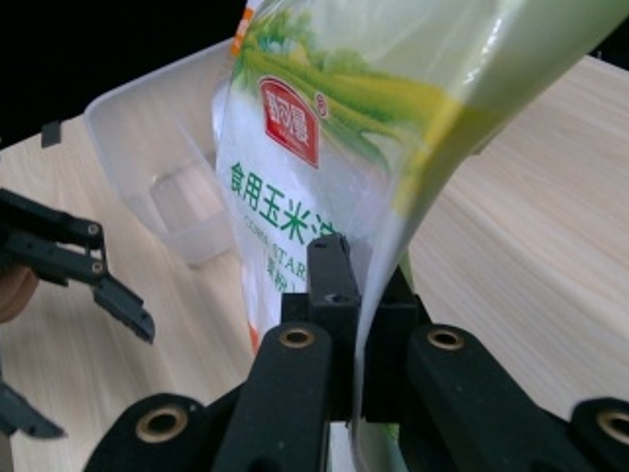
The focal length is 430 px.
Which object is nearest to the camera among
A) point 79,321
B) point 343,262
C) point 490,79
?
point 490,79

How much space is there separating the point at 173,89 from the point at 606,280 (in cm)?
36.4

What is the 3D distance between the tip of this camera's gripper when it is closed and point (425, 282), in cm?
20.8

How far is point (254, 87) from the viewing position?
0.490 feet

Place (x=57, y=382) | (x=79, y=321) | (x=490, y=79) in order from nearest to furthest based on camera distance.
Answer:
(x=490, y=79) < (x=57, y=382) < (x=79, y=321)

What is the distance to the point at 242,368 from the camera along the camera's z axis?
28.4 cm

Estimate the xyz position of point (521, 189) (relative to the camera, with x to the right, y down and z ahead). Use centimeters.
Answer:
(16.6, -3.7, 34.5)

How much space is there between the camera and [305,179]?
128mm

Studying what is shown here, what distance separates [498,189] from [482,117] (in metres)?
0.308

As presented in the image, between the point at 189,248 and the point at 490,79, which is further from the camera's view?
the point at 189,248

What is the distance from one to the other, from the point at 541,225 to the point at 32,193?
47.2 cm

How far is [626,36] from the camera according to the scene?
1343 mm

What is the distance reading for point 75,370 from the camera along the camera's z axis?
29.9 centimetres

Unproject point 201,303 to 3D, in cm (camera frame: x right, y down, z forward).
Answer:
(-8.5, 5.1, 32.0)

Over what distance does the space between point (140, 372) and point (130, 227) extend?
0.467 ft

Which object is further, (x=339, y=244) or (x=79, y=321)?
(x=79, y=321)

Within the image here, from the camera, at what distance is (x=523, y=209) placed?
1.093 ft

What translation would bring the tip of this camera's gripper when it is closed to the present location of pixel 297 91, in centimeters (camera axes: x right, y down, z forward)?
(-1.0, -4.7, 0.6)

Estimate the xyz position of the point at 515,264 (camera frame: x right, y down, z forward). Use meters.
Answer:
(0.141, 0.020, 0.304)

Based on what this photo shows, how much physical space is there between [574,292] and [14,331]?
410 mm

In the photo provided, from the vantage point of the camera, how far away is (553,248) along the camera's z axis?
1.011 ft

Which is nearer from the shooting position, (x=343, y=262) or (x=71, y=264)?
(x=343, y=262)

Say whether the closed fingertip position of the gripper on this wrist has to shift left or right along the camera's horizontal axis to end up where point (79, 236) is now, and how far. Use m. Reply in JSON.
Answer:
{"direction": "left", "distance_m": 0.133}

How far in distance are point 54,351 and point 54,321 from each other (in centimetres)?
2.7

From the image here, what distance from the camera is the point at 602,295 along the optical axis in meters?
0.281

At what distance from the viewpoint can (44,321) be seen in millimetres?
329

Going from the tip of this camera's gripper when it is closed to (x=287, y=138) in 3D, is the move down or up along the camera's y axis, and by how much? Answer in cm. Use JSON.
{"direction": "up", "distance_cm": 3.7}
